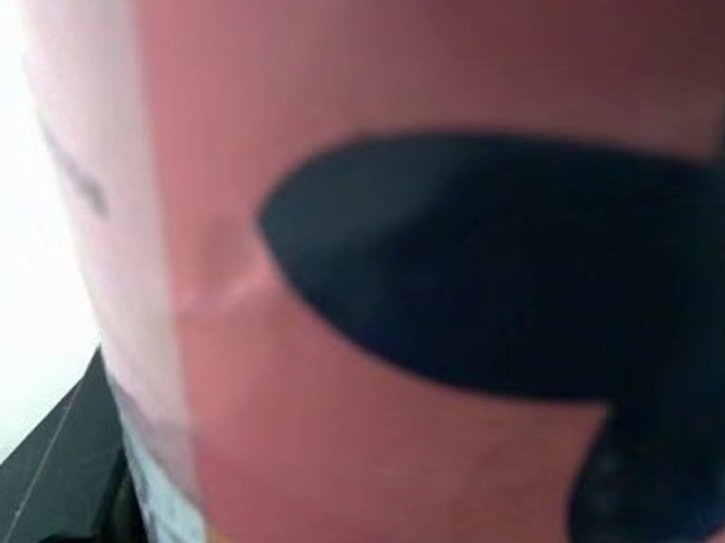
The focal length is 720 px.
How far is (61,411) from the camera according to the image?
0.228 ft

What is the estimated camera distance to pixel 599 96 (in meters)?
0.042

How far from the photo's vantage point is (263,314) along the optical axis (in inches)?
1.99

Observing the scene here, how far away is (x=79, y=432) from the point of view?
0.221 feet

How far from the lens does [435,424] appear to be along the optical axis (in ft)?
0.168

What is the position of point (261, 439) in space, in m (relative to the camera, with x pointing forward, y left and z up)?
(0.055, 0.008, -0.013)

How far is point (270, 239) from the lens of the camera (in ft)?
0.158

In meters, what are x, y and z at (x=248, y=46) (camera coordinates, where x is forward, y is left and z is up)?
(0.044, 0.007, 0.014)

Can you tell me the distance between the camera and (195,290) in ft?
0.170

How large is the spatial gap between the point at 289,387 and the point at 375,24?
26 millimetres

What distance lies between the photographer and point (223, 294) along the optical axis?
0.168 feet

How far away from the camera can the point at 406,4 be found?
0.135ft

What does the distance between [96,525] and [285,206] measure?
3.3 centimetres

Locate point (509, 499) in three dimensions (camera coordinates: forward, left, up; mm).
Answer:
(54, -11, -17)
